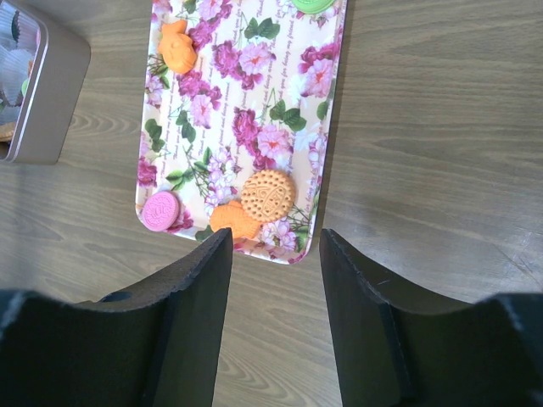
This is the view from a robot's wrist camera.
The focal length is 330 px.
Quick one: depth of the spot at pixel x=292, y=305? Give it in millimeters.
Looks like 306mm.
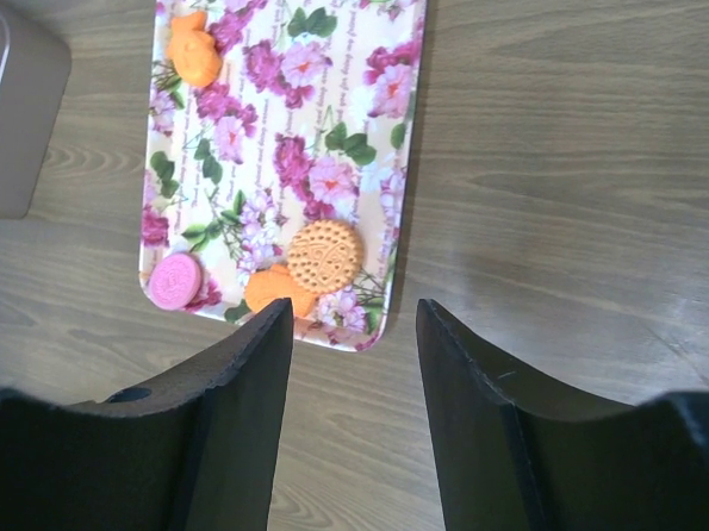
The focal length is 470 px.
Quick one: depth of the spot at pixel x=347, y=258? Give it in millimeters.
Looks like 286mm.
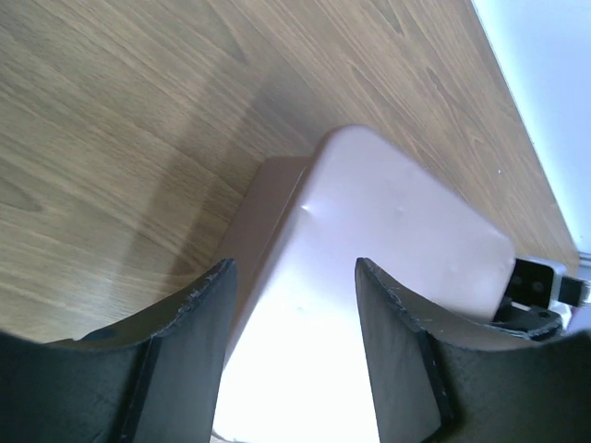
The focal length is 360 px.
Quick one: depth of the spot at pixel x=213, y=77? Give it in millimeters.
Looks like 235mm.
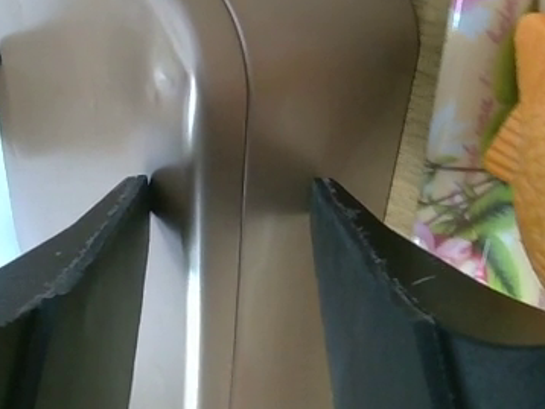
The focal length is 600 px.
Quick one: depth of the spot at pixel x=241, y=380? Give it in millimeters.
Looks like 170mm.
